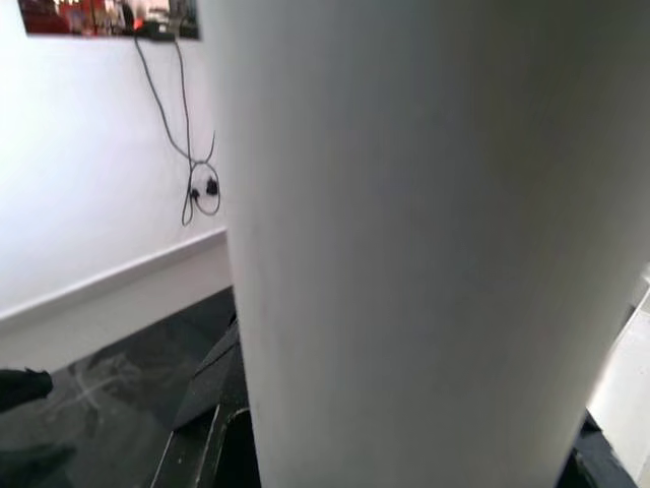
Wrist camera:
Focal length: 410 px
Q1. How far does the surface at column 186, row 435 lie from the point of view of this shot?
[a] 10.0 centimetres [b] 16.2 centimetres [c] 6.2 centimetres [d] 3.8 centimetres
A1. c

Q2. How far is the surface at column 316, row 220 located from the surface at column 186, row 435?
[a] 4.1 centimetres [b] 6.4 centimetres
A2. a

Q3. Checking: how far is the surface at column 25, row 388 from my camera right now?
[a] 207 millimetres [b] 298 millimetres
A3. b

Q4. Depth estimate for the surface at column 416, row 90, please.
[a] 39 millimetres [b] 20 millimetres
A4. a

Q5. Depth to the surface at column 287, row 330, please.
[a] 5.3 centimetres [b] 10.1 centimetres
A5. a

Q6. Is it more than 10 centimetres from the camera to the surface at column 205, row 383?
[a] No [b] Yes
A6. a

